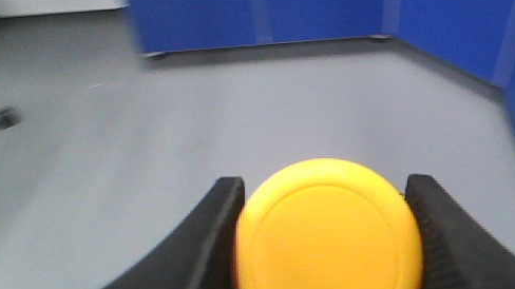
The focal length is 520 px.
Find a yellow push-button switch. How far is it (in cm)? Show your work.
Pixel: (328, 239)
Edges: (235, 257), (421, 257)
Size in pixels = 421 - 235 = 186 px
Actual size ~ 3.3 cm
Depth = focal length * actual size / size in pixels = 520 * 3.3 / 186 = 9.2 cm
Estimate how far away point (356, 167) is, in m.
0.10
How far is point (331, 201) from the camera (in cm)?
10.1
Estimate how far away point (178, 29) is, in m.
1.56
